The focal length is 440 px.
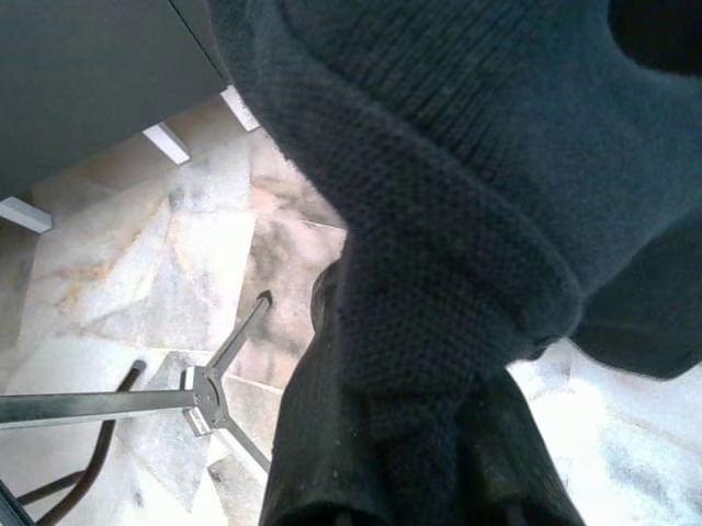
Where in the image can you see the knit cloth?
(438, 220)

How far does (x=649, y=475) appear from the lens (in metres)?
0.582

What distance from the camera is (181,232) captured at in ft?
2.969

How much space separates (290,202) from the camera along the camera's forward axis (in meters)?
0.868

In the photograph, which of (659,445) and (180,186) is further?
(180,186)

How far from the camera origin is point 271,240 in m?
0.847

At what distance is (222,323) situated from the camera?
81.3 centimetres

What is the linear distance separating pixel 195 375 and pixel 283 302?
0.297 meters

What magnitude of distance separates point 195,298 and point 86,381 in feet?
0.872

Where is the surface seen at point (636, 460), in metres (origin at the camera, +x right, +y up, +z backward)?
(0.389, -0.263, -0.590)

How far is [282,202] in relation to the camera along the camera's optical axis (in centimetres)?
87.1

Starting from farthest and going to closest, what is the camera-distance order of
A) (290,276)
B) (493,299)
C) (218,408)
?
(290,276) → (218,408) → (493,299)

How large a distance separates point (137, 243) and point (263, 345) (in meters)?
0.384

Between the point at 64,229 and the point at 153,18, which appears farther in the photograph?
the point at 64,229

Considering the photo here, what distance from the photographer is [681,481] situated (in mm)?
572

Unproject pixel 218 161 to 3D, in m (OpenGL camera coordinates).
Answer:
(-0.281, 0.225, -0.941)

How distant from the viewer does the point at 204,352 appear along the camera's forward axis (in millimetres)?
808

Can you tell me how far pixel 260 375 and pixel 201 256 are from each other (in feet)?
0.905
